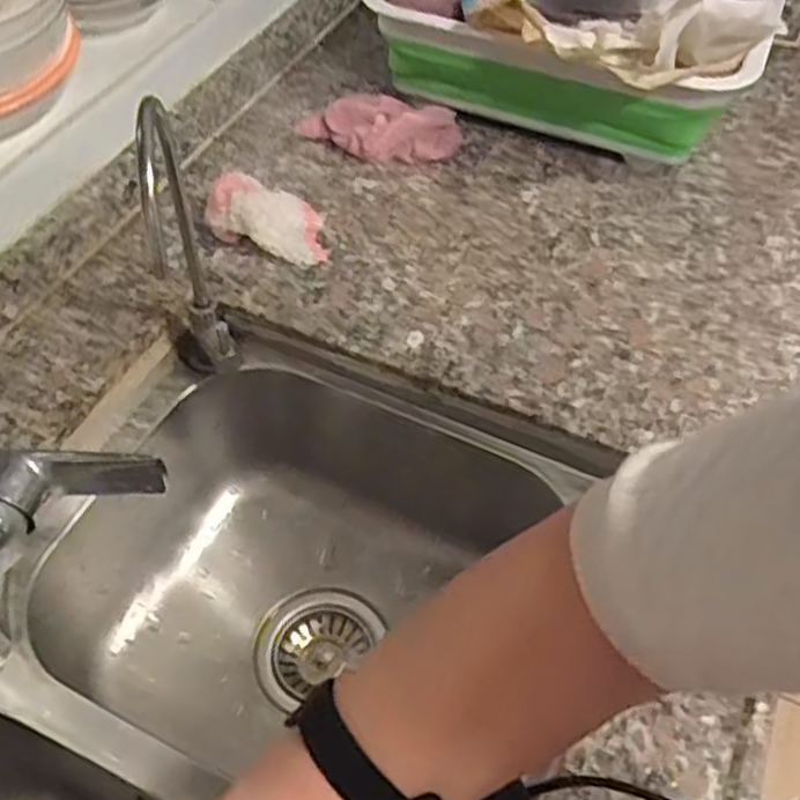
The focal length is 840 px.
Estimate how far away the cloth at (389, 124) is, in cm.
80.6
